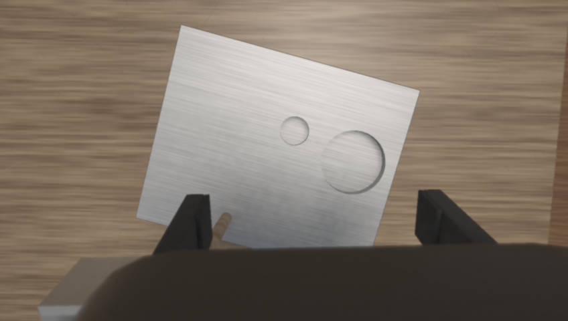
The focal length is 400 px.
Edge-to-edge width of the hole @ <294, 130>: 1.5 cm
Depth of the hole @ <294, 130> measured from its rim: 0.6 cm
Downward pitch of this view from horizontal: 84°
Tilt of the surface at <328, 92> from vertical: 90°
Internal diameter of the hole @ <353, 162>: 3.3 cm
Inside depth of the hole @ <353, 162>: 0.7 cm
